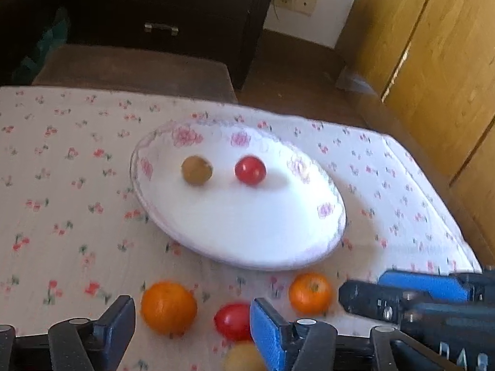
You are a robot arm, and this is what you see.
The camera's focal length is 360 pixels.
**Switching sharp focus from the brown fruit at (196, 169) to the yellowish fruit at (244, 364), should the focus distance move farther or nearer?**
nearer

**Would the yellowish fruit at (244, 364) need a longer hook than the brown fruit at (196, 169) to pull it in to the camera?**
no

